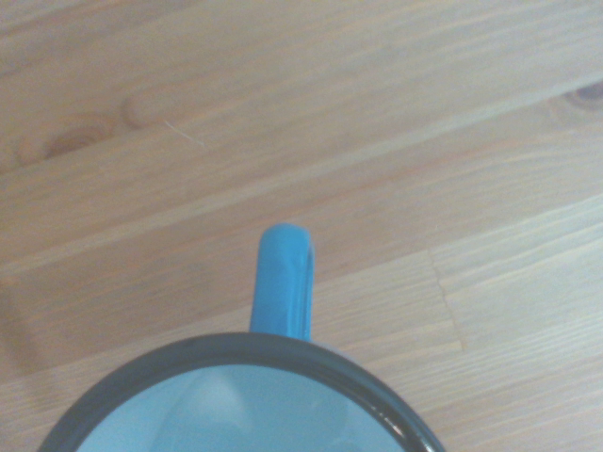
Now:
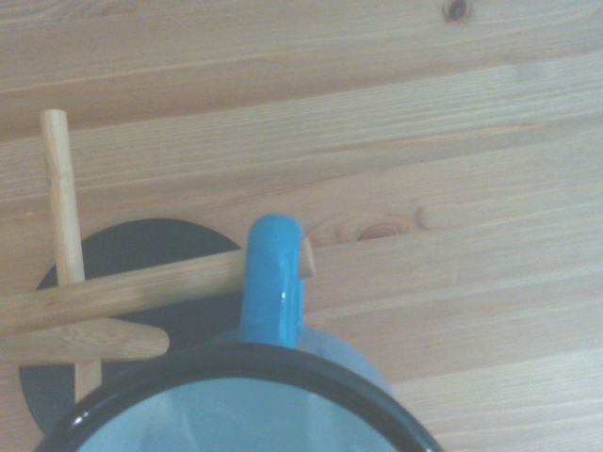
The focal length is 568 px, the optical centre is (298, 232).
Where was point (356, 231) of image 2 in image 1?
[43, 146]
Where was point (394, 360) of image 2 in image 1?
[106, 315]
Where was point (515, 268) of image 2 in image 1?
[266, 165]
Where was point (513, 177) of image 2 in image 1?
[255, 36]
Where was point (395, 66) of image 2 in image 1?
out of view
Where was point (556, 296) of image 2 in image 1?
[324, 194]
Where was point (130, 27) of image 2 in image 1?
out of view
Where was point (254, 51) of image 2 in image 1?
out of view
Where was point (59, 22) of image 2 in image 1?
out of view
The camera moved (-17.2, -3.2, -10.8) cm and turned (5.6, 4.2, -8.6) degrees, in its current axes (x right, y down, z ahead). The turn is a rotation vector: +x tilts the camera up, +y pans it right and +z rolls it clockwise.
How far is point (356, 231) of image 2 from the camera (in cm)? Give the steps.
In image 1: (43, 146)
Lens distortion: small
Without the rotation = (43, 146) rotated by (-5.6, -4.2, 8.6) degrees = (7, 159)
Shift in x = 7 - 356 = -349 px
Pixels from centre = 7 - 298 = -291 px
Depth = (focal length · move right - pixels from centre · move ahead) / shift = (568 · (-17.2) - (-291) · (-10.8)) / (-349) = (-9769.6 - 3142.8) / (-349) = -12912.4 / (-349) = 37.0 cm
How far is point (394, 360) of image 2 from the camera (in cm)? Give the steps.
In image 1: (106, 315)
Lens distortion: small
Without the rotation = (106, 315) rotated by (-5.6, -4.2, 8.6) degrees = (40, 341)
Shift in x = 40 - 394 = -354 px
Pixels from centre = 40 - 298 = -258 px
Depth = (focal length · move right - pixels from centre · move ahead) / shift = (568 · (-17.2) - (-258) · (-10.8)) / (-354) = (-9769.6 - 2786.4) / (-354) = -12556 / (-354) = 35.5 cm
